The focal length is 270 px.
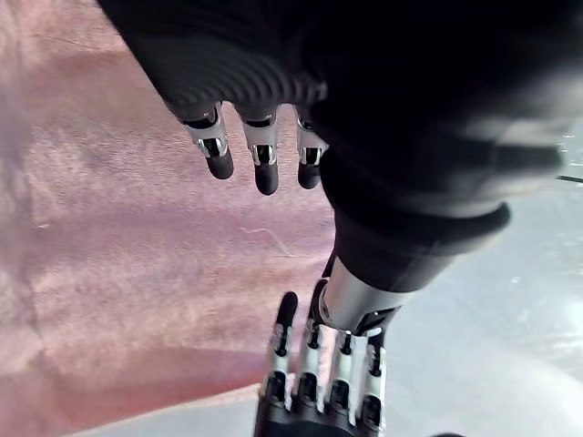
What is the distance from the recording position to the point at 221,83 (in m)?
0.075

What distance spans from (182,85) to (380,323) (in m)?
0.129

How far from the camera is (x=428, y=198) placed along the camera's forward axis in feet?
0.211

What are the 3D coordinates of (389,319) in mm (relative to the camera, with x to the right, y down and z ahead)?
(44, 45, 136)

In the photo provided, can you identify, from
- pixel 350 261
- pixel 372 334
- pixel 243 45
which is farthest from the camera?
pixel 372 334

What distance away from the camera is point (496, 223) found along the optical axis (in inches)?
2.90

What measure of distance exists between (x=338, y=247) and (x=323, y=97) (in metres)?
0.052

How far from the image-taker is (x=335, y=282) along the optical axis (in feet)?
0.410

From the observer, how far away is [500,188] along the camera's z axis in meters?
0.061

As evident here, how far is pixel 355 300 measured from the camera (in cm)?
12.4

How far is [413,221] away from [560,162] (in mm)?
33

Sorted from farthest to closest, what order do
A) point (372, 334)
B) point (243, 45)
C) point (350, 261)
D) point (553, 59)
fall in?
point (372, 334)
point (350, 261)
point (243, 45)
point (553, 59)

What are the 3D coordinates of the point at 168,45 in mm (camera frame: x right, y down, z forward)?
(-32, -44, 67)

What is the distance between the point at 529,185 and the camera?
6.3cm

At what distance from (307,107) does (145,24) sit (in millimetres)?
41

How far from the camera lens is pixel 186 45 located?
0.218 ft

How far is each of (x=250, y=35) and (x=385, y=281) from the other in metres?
0.083

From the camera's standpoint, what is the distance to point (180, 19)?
0.061 metres

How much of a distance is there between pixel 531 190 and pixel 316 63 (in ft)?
0.192

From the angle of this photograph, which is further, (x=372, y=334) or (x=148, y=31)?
(x=372, y=334)

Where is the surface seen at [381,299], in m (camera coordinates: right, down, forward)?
(0.034, 0.029, 0.113)

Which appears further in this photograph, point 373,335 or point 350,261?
point 373,335

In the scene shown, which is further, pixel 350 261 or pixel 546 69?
pixel 350 261
